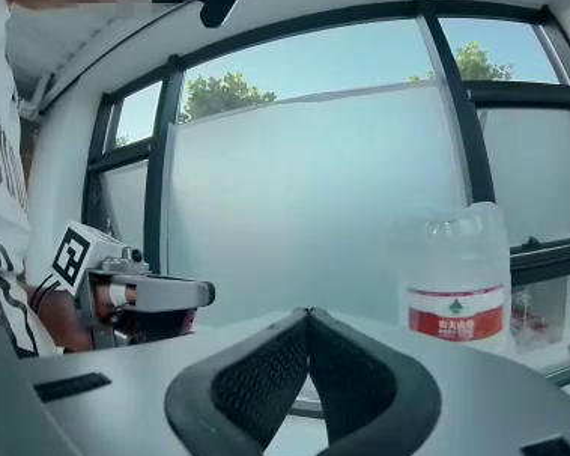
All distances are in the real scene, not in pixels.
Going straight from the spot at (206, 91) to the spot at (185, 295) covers 60 inches.
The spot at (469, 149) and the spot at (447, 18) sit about 37 inches from each other.
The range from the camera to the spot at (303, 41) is 43 inches.
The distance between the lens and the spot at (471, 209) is 14 inches.
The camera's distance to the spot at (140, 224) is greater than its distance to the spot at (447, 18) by 26 inches.
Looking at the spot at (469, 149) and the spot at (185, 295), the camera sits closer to the spot at (185, 295).
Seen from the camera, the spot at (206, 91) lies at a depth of 52 inches.
